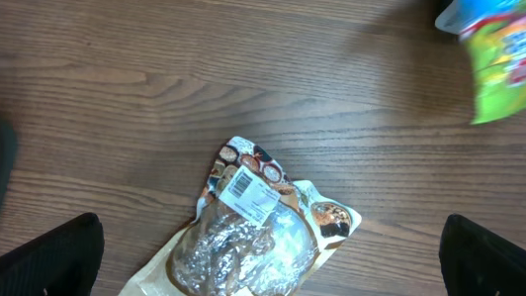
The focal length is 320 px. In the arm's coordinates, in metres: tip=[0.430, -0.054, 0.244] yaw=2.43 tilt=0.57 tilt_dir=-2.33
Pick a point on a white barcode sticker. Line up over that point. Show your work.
White barcode sticker: at (247, 196)
Where the gripper would land: (259, 178)
Offset right in the picture ~ -0.010 m
Offset up in the picture ~ -0.017 m
Picture right, in the arm's axes = (cos(yaw), sin(yaw)) = (cos(2.43), sin(2.43)) = (-0.757, 0.653)
Picture up, in the arm's axes = (-sin(yaw), cos(yaw)) = (-0.653, -0.757)
Move = offset right * picture right + offset up * picture up = -0.010 * (-0.757, 0.653) + (-0.017) * (-0.653, -0.757) = (0.019, 0.006) m
Goal = tip + move = (0.430, -0.054) + (0.019, 0.006) = (0.449, -0.048) m
Distance to move = sqrt(0.019**2 + 0.006**2) = 0.01992 m
Lined up to begin with (within 0.02 m)? 0.01992 < 0.02, so yes
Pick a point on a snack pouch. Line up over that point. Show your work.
Snack pouch: at (267, 231)
Where the gripper would land: (259, 178)
Offset right in the picture ~ 0.008 m
Offset up in the picture ~ -0.049 m
Picture right, in the arm's axes = (cos(yaw), sin(yaw)) = (cos(2.43), sin(2.43)) = (-0.757, 0.653)
Picture up, in the arm's axes = (-sin(yaw), cos(yaw)) = (-0.653, -0.757)
Move = offset right * picture right + offset up * picture up = 0.008 * (-0.757, 0.653) + (-0.049) * (-0.653, -0.757) = (0.026, 0.042) m
Goal = tip + move = (0.430, -0.054) + (0.026, 0.042) = (0.456, -0.012) m
Distance to move = sqrt(0.026**2 + 0.042**2) = 0.049 m
Lined up to begin with (within 0.02 m)? 0.049 >= 0.02, so no
